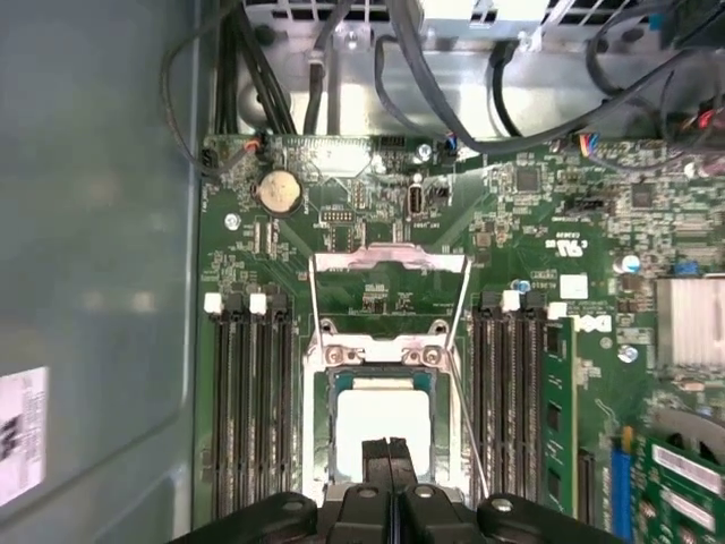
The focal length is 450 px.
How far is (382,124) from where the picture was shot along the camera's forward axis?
0.781ft

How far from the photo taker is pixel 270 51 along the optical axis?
245 mm

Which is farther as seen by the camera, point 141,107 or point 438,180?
point 438,180

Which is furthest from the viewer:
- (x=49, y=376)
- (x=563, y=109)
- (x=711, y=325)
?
(x=563, y=109)

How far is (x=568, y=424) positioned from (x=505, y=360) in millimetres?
39

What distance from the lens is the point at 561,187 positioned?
22.4 centimetres

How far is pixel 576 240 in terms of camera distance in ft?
0.729

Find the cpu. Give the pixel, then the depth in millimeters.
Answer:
(384, 423), 208 millimeters

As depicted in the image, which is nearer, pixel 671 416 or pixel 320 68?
pixel 671 416

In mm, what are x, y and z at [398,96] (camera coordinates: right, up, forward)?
(20, 96, 239)

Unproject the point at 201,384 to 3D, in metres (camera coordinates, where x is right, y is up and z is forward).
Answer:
(-0.077, -0.052, 0.216)

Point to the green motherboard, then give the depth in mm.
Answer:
(544, 243), 222 mm

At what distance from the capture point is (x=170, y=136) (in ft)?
0.639

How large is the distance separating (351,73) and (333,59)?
12 mm

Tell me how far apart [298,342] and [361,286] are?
41 mm

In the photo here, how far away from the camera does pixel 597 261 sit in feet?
0.727

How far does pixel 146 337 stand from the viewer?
17.4cm

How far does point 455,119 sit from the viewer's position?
186mm

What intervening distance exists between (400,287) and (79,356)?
0.137 metres
